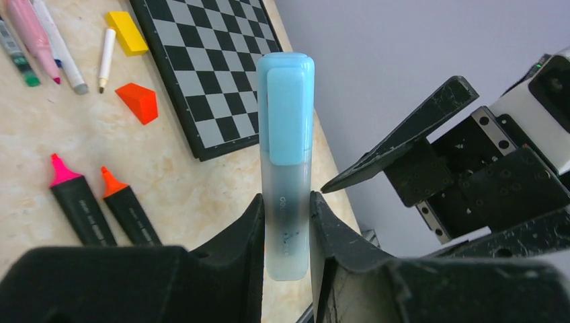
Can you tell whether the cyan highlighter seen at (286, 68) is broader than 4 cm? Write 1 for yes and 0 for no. 0
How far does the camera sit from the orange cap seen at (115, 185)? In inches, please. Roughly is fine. Approx. 11 in.
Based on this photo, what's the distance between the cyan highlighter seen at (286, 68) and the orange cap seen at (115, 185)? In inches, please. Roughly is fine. Approx. 10 in.
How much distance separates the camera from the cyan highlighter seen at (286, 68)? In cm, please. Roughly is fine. Approx. 11 cm.
